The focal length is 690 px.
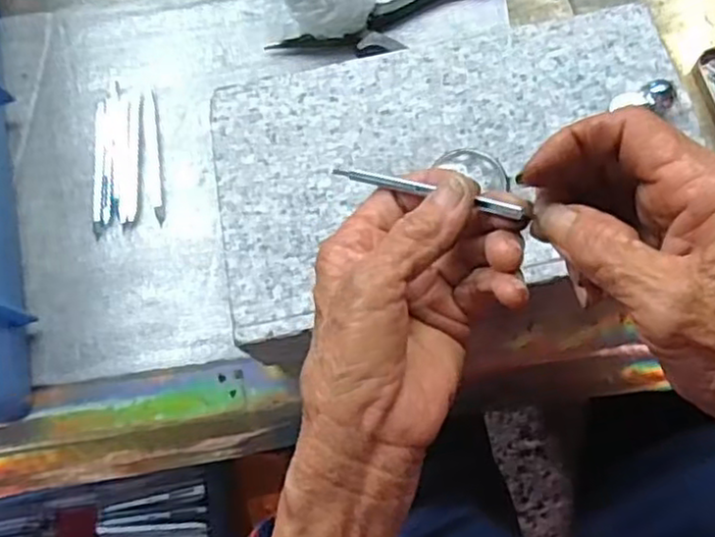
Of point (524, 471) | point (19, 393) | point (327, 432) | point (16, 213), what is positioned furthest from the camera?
point (524, 471)

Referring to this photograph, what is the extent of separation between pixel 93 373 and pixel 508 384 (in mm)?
285

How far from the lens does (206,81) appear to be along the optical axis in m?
0.463

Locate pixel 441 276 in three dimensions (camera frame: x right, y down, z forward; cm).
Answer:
(3.4, 0.3, 27.8)

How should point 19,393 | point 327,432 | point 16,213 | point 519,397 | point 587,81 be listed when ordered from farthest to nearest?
point 519,397
point 16,213
point 19,393
point 587,81
point 327,432

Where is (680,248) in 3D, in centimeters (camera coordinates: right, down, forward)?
(10.5, -0.6, 21.6)

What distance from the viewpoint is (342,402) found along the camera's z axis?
9.38 inches

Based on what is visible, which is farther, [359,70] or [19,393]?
[19,393]

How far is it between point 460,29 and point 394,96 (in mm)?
129

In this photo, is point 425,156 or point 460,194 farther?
point 425,156

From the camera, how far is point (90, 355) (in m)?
0.420

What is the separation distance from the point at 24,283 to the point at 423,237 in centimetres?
29.3

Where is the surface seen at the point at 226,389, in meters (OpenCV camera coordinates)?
(-0.076, 0.070, 0.417)

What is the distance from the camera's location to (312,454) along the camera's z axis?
24.2 centimetres

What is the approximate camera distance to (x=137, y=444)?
437 mm

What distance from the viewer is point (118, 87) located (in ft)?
1.538

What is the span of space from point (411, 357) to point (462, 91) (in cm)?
16.1

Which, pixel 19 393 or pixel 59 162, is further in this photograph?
pixel 59 162

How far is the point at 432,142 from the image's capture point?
348 mm

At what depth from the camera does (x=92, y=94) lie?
0.472m

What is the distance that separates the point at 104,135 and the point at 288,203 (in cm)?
18.1

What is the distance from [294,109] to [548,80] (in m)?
0.135

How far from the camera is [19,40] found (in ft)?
1.602
